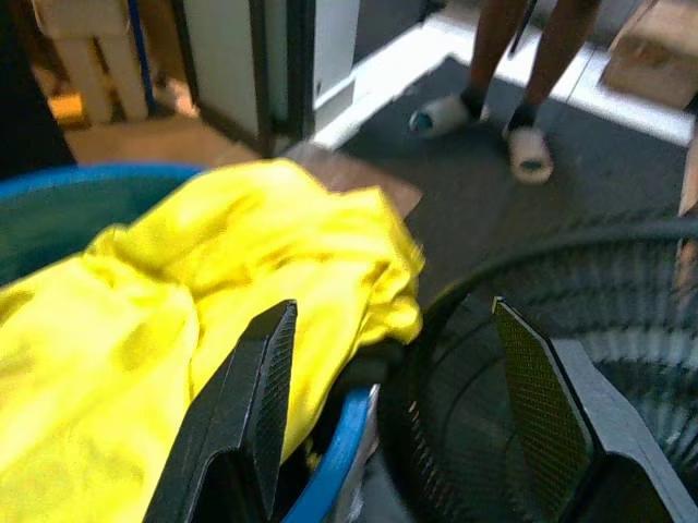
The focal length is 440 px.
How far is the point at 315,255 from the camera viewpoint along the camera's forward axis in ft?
0.825

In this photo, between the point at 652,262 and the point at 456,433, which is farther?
the point at 456,433

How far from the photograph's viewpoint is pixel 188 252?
312 mm

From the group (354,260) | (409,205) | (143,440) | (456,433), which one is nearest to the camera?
(143,440)

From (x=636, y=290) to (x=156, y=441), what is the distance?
234 millimetres

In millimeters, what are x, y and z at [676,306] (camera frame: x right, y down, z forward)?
(159, 23, 212)

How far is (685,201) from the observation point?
1.165 meters

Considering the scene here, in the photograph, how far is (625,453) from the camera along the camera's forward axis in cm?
6.5

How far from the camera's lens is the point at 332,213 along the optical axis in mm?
277

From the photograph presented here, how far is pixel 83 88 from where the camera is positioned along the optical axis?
3.741ft

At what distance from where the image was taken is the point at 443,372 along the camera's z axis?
0.924 feet

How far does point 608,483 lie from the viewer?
67mm

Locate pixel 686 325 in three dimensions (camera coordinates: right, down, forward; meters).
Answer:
(0.165, 0.032, 0.214)

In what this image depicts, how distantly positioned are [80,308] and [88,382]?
76 mm

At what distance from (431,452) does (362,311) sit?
152mm

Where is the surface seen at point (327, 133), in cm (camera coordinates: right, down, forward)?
(-5.8, -35.2, 123.4)

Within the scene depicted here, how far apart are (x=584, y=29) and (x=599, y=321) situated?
1082mm

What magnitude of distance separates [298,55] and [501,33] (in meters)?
0.521

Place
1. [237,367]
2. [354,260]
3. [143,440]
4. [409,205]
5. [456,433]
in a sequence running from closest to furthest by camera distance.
[237,367] < [143,440] < [354,260] < [456,433] < [409,205]

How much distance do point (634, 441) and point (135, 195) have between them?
1.149 ft

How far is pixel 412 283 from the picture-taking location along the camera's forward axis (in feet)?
0.821

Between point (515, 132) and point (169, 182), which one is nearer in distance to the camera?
point (169, 182)

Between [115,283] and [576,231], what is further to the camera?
[115,283]
